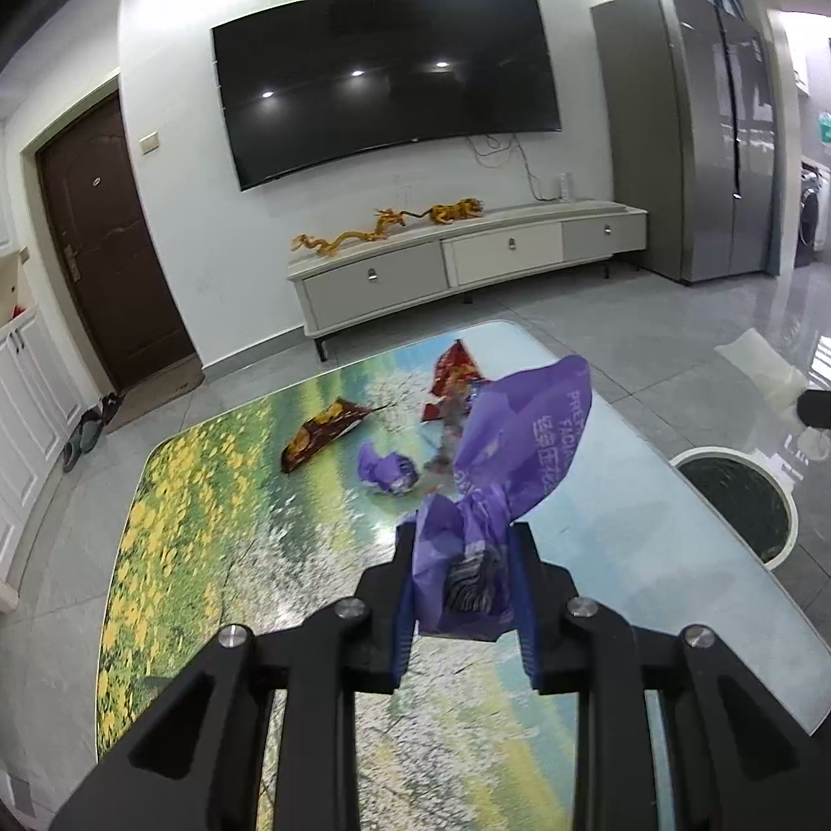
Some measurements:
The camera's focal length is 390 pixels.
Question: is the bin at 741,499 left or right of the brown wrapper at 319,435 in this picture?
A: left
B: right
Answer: B

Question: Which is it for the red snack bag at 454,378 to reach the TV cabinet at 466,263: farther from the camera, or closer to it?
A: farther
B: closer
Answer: A

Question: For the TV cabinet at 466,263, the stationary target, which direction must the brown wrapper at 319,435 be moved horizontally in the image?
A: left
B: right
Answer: B

